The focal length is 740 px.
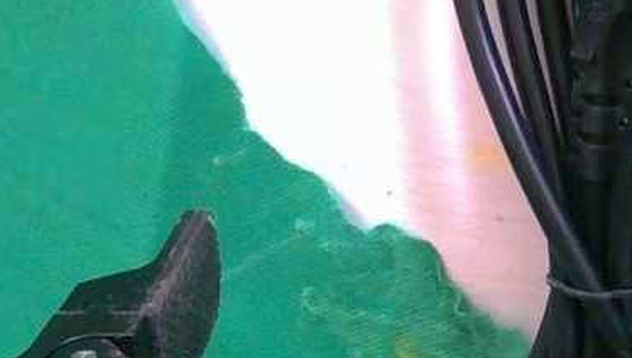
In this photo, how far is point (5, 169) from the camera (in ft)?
0.828

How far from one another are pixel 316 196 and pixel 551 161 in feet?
0.238

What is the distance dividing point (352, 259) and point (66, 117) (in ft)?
0.327

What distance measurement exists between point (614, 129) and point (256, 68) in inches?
3.82

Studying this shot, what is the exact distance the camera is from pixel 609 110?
0.131 meters

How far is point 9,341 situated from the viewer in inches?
11.04

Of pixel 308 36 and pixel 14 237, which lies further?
pixel 14 237

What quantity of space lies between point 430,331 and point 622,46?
0.093 meters

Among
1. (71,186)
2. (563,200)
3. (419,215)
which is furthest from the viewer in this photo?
(71,186)

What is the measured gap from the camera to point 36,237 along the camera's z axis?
0.256 m

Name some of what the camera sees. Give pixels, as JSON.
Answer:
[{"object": "power cord", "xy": [605, 117]}]

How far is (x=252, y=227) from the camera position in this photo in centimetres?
21.2

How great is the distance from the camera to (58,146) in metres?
0.238

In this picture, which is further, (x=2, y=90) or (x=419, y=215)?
(x=2, y=90)

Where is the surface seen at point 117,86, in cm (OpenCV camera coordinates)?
(-5.6, -2.6, 21.9)

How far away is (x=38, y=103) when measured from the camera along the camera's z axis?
0.236 metres

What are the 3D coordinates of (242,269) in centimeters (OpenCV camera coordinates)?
(-2.0, 2.6, 21.6)

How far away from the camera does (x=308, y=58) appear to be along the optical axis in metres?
0.187
